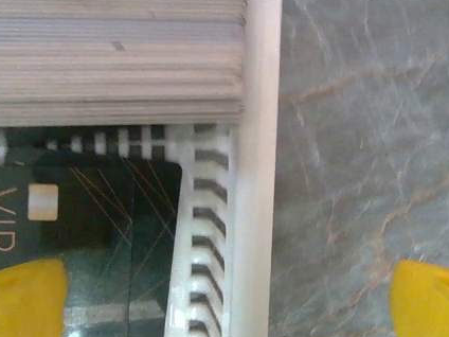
Input: If the robot turned its wrist camera as little as possible so that the dark credit card at (66, 213) just slipped out of view, would it turn left or right?
Output: right
Input: After spinning the image half a turn, is the dark credit card at (66, 213) on the left-hand side?
Output: no
